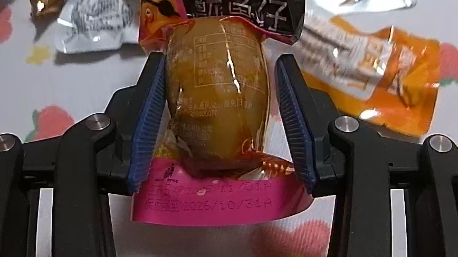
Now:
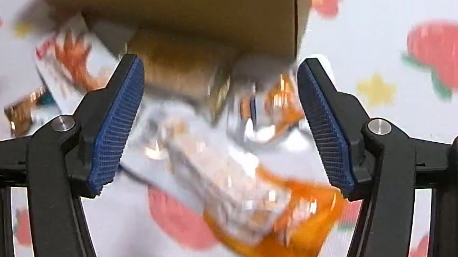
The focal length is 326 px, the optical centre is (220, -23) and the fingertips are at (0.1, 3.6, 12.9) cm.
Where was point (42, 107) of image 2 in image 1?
out of view
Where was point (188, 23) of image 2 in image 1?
out of view
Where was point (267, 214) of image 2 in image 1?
[376, 59]
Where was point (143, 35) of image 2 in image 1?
out of view
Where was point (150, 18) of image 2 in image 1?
out of view
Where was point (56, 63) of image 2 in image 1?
out of view
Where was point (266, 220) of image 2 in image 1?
[376, 65]
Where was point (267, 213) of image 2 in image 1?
[375, 58]
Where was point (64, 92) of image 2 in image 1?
out of view
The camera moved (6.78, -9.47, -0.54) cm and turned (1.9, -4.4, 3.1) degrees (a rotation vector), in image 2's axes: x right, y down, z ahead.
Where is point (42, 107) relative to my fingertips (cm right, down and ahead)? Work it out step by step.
Same point in image 1: out of view, so can't triangulate
Depth ≈ 23.2 cm
Right of the camera ≈ -15.3 cm
Down from the camera ≈ 11.2 cm
From the fingertips = (right, down, depth) − fingertips = (-15.3, 11.2, 23.2) − (0.1, 3.6, 12.9) = (-15.4, 7.6, 10.3) cm
Would the fingertips close on that exact spot? no
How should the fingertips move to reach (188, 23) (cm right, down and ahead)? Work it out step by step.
Same point in image 1: out of view, so can't triangulate
Depth ≈ 26.5 cm
Right of the camera ≈ -2.6 cm
Down from the camera ≈ 3.9 cm
From the fingertips = (right, down, depth) − fingertips = (-2.6, 3.9, 26.5) − (0.1, 3.6, 12.9) = (-2.7, 0.3, 13.6) cm
Would the fingertips close on that exact spot? no
